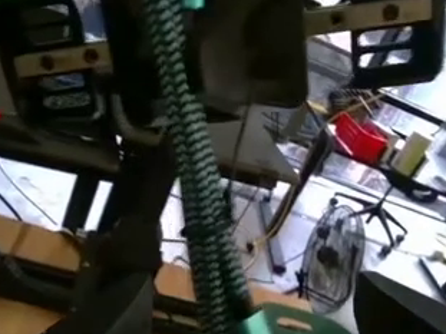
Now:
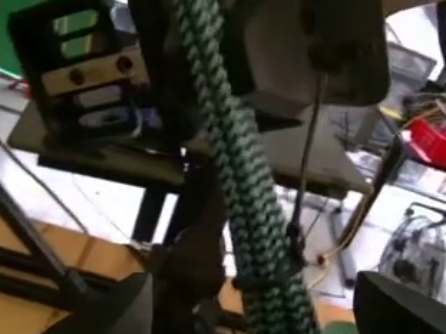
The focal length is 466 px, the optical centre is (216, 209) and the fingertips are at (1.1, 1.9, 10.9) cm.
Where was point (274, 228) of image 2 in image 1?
[221, 221]
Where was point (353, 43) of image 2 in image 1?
[283, 55]
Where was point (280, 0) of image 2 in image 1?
[228, 23]
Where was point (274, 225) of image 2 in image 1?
[221, 218]
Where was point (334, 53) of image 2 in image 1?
[269, 64]
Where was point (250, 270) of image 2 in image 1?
[199, 260]
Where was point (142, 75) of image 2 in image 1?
[107, 66]
